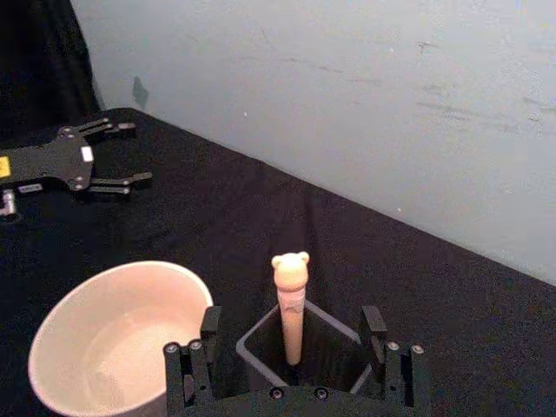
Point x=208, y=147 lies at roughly twenty-five inches from the camera.
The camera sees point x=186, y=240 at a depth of seventeen inches.
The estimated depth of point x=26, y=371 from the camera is twelve inches.
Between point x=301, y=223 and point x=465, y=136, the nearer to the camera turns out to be point x=465, y=136.
